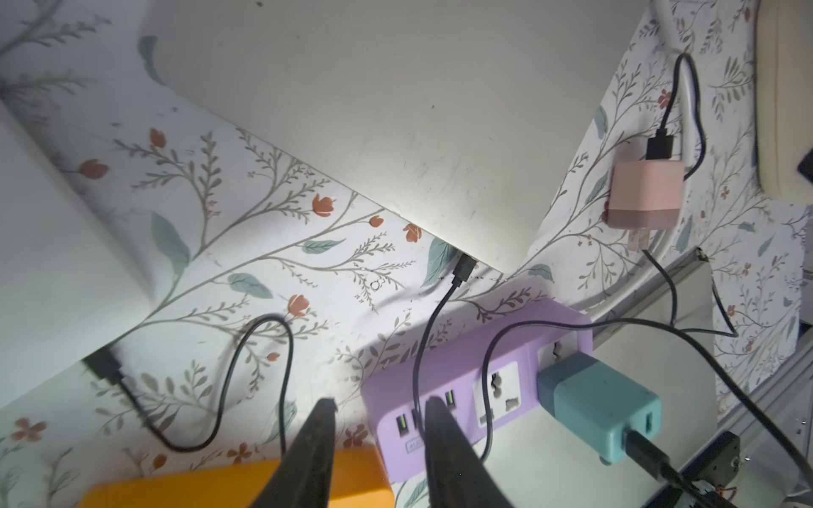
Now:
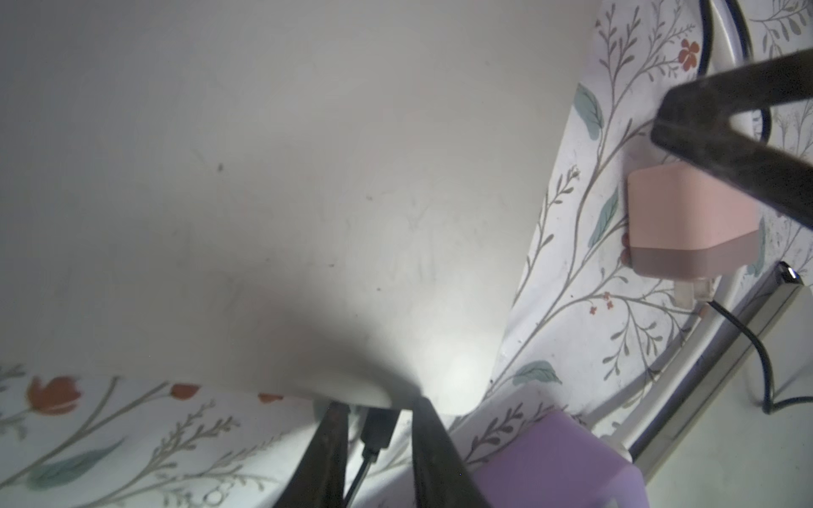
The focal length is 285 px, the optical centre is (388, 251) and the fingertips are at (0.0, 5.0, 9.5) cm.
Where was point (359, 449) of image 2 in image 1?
[450, 279]
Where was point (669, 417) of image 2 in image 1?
[610, 323]
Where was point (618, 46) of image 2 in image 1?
[624, 85]
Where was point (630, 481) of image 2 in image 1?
[585, 333]
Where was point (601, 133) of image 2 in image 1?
[604, 136]
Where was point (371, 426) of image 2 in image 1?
[462, 263]
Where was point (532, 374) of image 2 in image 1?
[539, 271]
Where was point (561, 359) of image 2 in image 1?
[556, 268]
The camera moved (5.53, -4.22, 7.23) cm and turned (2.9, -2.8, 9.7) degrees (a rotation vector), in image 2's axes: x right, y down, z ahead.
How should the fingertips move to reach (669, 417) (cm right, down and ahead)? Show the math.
In image 1: (610, 323)
Lens distortion: small
Corrected for the turn = (610, 323) rotated by (-2.9, 2.8, -9.7) degrees = (647, 300)
Parallax in y = 300 - 417 = -117 px
Pixels from centre = 300 - 251 = 49 px
Depth = (focal length × move down - pixels from centre × move ahead) / parallax = (285 × (-4.22) - 49 × 7.23) / (-117) = (-1202.7 - 354.27) / (-117) = -1556.97 / (-117) = 13.3 cm
Right of the camera ≈ 13.3 cm
Down from the camera ≈ 7.3 cm
Offset = (right, down, depth) - fingertips = (13.3, 7.3, 13.3) - (0.0, 5.0, 9.5) = (13.3, 2.3, 3.8) cm
If I closed now, would that point be between the fingertips? no
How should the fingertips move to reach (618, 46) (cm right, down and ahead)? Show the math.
In image 1: (624, 85)
Lens distortion: small, but non-square pixels can throw off triangulation
Depth by eye ≈ 10.8 cm
Right of the camera ≈ 8.8 cm
Down from the camera ≈ -7.3 cm
Offset = (right, down, depth) - fingertips = (8.8, -7.3, 10.8) - (0.0, 5.0, 9.5) = (8.8, -12.3, 1.3) cm
If I closed now, would that point be between the fingertips? no
